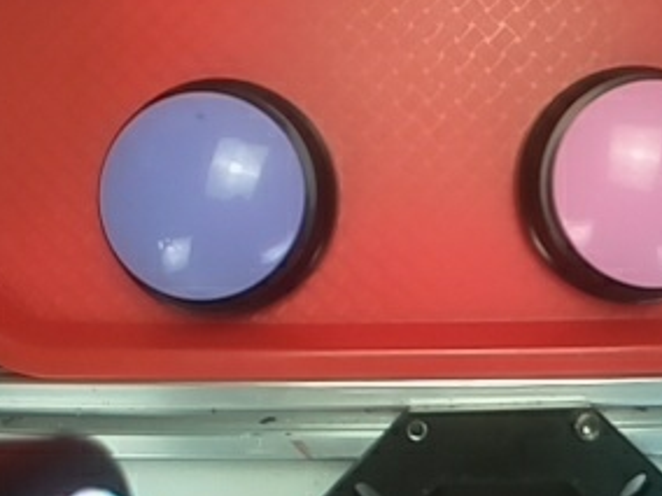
Estimate depth: the spot at pixel (378, 215). Report lengths in m.
Answer:
0.283 m, roughly.
Looking at this photo, what's the depth of the spot at pixel (36, 168)? Report lengths in m.
Answer:
It's 0.296 m away.
Report the depth value at the spot at pixel (460, 408). Report lengths in m.
Answer:
It's 0.266 m away.
So how far away from us is the spot at pixel (22, 199) in this picture? Report lengths in m.
Answer:
0.297 m or so.
What's the range from the camera to the spot at pixel (10, 299)? Report lengths in m.
Answer:
That's 0.297 m.
Find the depth of the spot at pixel (381, 124). Report lengths in m.
Answer:
Its depth is about 0.283 m.
